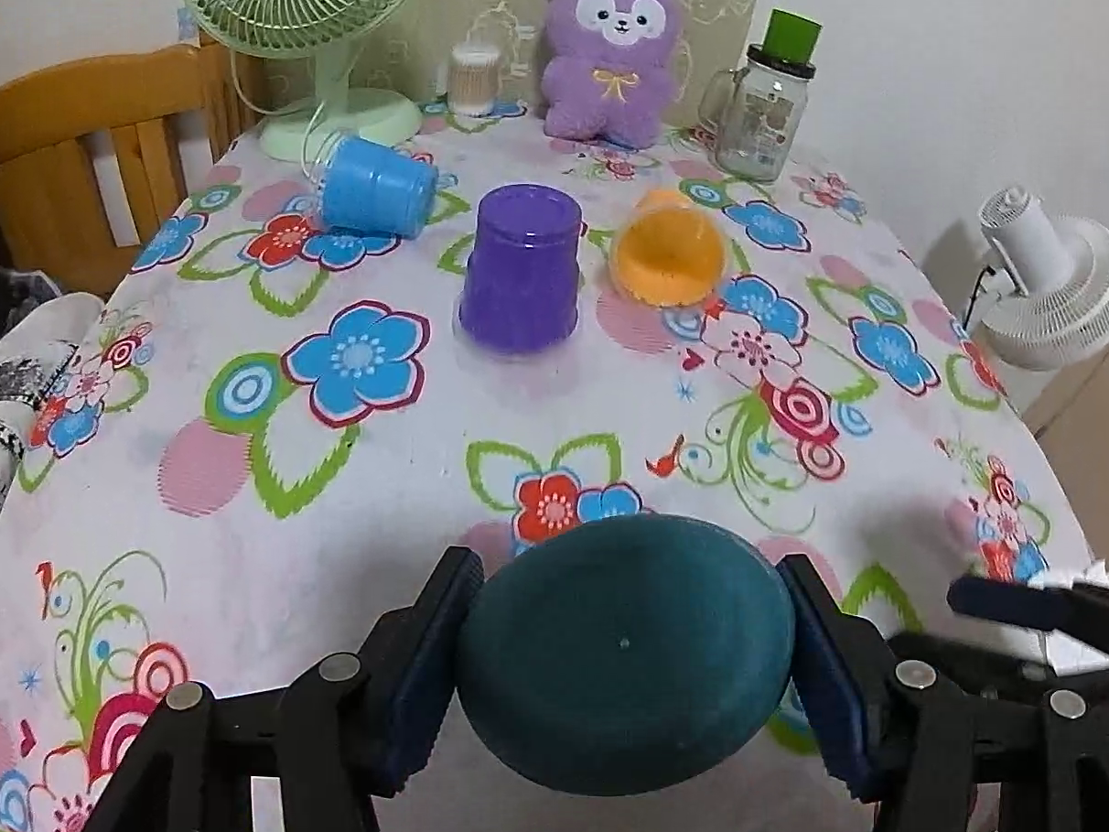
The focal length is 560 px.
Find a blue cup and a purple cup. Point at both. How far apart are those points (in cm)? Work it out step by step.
Blue cup: at (375, 192), depth: about 33.1 cm
Purple cup: at (522, 278), depth: about 27.4 cm
Gap in the image plane: about 14.0 cm
Depth gap = 33.1 - 27.4 = 5.7 cm
Total distance = sqrt(gap in the image plane^2 + depth gap^2) = sqrt(14.0^2 + 5.7^2) = 15.1 cm
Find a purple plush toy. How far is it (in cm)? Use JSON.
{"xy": [614, 23], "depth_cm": 46.1}
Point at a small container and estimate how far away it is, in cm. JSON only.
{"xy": [471, 59], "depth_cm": 49.7}
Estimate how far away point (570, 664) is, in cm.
8.5
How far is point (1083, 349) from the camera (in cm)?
59.5
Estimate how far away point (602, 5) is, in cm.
45.4
